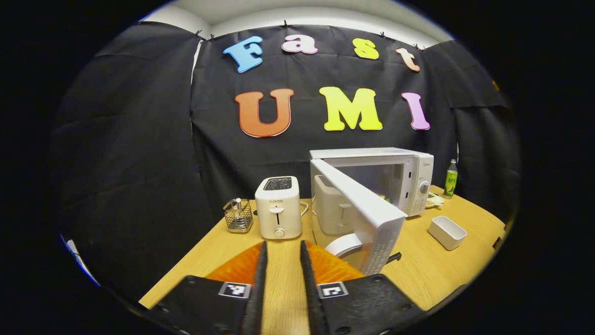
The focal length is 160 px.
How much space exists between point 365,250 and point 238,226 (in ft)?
1.599

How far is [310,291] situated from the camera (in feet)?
0.200

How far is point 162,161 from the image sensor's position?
57.6cm

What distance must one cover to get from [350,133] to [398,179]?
0.463 meters

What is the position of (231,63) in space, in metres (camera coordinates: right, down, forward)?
(-0.397, -0.756, 0.748)

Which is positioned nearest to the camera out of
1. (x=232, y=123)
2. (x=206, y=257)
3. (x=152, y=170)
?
(x=206, y=257)

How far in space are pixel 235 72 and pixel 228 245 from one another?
101.5 cm

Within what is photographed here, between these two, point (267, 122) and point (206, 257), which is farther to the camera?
point (267, 122)

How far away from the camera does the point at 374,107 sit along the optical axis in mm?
840

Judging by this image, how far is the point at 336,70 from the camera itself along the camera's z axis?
80.6 cm

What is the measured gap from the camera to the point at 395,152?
0.454m

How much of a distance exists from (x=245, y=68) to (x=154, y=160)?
77.5 cm

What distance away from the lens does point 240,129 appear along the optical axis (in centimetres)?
81.1

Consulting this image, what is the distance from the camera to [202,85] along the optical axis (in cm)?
73.3

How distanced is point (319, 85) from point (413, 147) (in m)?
0.732

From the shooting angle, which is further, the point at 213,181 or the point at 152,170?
the point at 213,181

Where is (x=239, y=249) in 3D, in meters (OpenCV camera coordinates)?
(-0.168, 0.273, 0.391)

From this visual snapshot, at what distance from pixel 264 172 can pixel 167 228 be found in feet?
2.123

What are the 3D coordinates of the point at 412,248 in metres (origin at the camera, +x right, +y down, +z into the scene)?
(0.321, 0.245, 0.300)

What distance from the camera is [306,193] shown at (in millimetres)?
875

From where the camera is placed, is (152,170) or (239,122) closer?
(152,170)

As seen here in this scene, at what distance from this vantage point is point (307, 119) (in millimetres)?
837

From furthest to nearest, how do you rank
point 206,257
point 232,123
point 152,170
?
point 232,123, point 152,170, point 206,257
